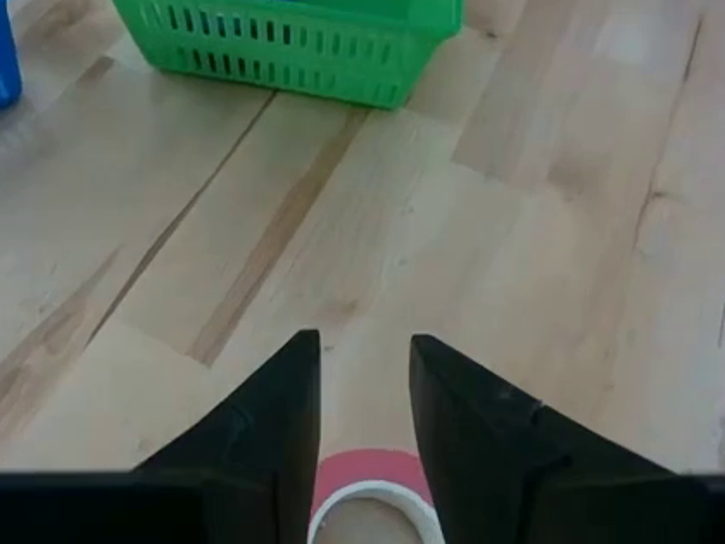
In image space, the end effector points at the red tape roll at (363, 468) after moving down.
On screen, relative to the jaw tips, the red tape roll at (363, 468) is lower.
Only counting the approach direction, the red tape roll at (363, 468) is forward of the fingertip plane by 1.6 inches.
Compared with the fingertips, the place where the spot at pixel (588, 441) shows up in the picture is lower.
